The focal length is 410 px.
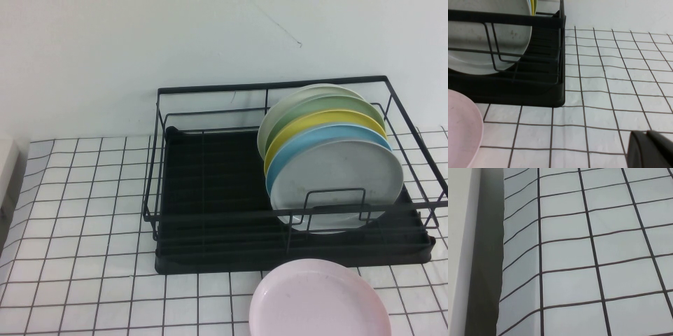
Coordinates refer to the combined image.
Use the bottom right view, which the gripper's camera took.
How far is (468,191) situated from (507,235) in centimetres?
9.7

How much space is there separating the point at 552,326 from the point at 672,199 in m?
0.194

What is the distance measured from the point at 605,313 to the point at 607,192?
0.171 m

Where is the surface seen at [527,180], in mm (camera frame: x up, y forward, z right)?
(86, 496, -39)

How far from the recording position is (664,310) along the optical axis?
31.4 centimetres

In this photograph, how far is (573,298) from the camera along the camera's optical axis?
33.7 centimetres

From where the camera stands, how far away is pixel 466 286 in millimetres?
385

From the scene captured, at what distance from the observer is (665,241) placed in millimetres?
374

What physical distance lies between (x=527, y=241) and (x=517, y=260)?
27mm

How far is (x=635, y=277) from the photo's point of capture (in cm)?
34.5

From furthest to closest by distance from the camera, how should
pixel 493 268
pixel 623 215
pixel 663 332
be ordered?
pixel 493 268
pixel 623 215
pixel 663 332

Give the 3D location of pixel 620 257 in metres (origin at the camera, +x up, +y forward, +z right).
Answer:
(-0.005, 0.366, 0.054)

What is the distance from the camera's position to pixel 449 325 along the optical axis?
33.6cm

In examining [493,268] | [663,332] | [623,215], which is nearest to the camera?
[663,332]

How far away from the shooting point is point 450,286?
369 millimetres

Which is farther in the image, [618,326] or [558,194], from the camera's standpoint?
[558,194]

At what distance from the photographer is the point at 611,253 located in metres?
0.372

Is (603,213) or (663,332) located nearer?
(663,332)

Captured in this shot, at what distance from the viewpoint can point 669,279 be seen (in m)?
0.338

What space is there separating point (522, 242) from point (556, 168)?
13.7cm

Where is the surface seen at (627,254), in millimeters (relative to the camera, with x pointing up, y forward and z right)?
(-2, 369, 60)

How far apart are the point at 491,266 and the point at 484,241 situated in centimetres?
4.8

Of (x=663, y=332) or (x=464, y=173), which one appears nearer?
(x=663, y=332)
